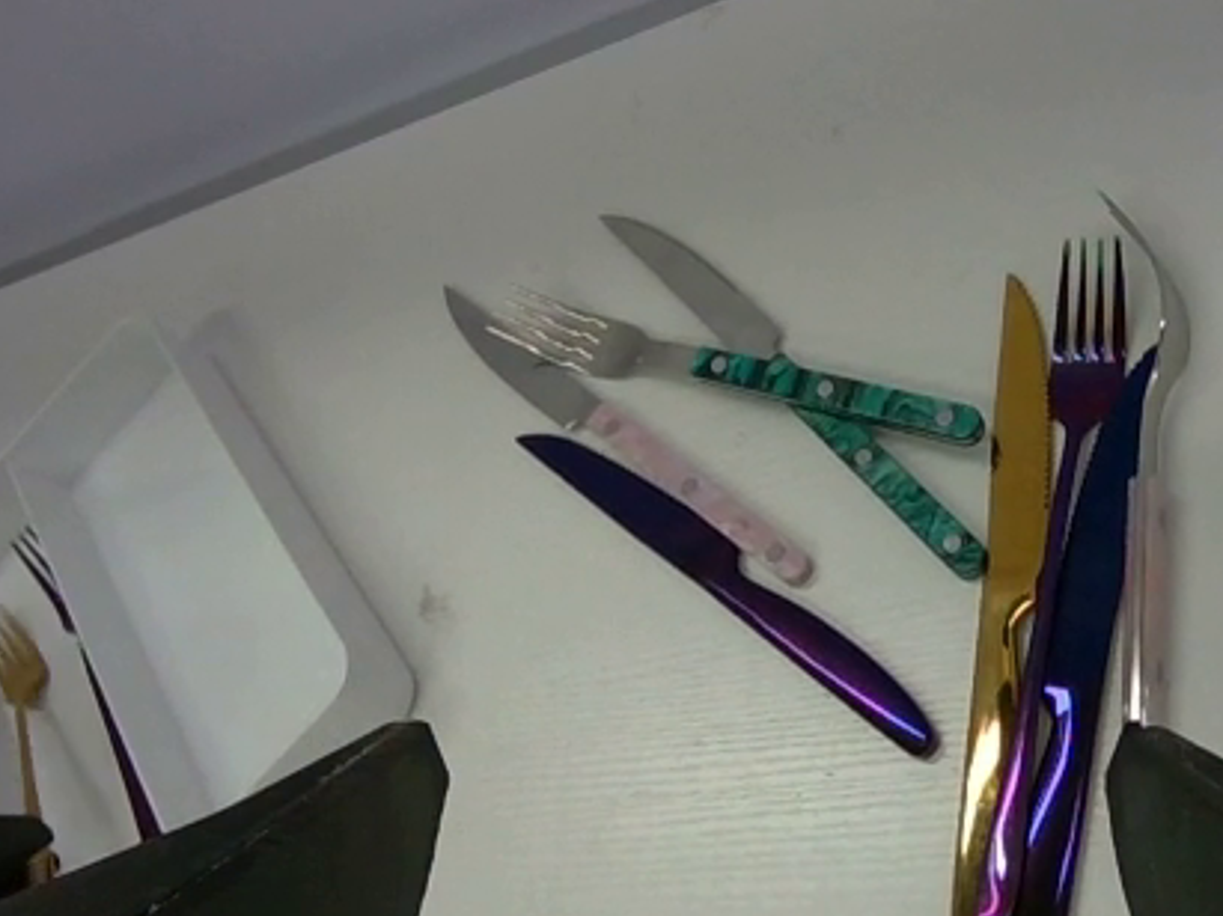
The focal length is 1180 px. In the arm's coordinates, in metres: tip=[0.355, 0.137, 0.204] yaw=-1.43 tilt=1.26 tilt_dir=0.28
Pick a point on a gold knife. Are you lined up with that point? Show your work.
Gold knife: pixel (1025, 441)
Spot straight below the gripper: (1081, 907)
Gap right in the image ~ -0.003 m
Gap up in the image ~ 0.142 m
Image right, in the arm's axes = (cos(yaw), sin(yaw)) = (cos(-1.43), sin(-1.43)) = (0.140, -0.990)
Image up, in the arm's axes = (-sin(yaw), cos(yaw)) = (0.990, 0.140)
Move = gap right * image right + gap up * image up = -0.003 * (0.140, -0.990) + 0.142 * (0.990, 0.140) = (0.140, 0.023) m
Goal = tip + move = (0.355, 0.137) + (0.140, 0.023) = (0.495, 0.160) m
Length of the move = sqrt(0.140**2 + 0.023**2) = 0.142 m
Lined up (within 0.02 m)? 0.142 >= 0.02, so no
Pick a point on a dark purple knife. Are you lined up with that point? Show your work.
Dark purple knife: pixel (629, 501)
Spot straight below the gripper: (1081, 907)
Gap right in the image ~ -0.147 m
Gap up in the image ~ 0.150 m
Image right, in the arm's axes = (cos(yaw), sin(yaw)) = (cos(-1.43), sin(-1.43)) = (0.140, -0.990)
Image up, in the arm's axes = (-sin(yaw), cos(yaw)) = (0.990, 0.140)
Move = gap right * image right + gap up * image up = -0.147 * (0.140, -0.990) + 0.150 * (0.990, 0.140) = (0.128, 0.167) m
Goal = tip + move = (0.355, 0.137) + (0.128, 0.167) = (0.483, 0.304) m
Length of the move = sqrt(0.128**2 + 0.167**2) = 0.210 m
Lined up (within 0.02 m)? 0.210 >= 0.02, so no
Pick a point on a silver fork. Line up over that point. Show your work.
Silver fork: pixel (602, 346)
Spot straight below the gripper: (1081, 907)
Gap right in the image ~ -0.163 m
Gap up in the image ~ 0.220 m
Image right, in the arm's axes = (cos(yaw), sin(yaw)) = (cos(-1.43), sin(-1.43)) = (0.140, -0.990)
Image up, in the arm's axes = (-sin(yaw), cos(yaw)) = (0.990, 0.140)
Move = gap right * image right + gap up * image up = -0.163 * (0.140, -0.990) + 0.220 * (0.990, 0.140) = (0.195, 0.192) m
Goal = tip + move = (0.355, 0.137) + (0.195, 0.192) = (0.550, 0.329) m
Length of the move = sqrt(0.195**2 + 0.192**2) = 0.274 m
Already lined up (within 0.02 m)? 0.274 >= 0.02, so no
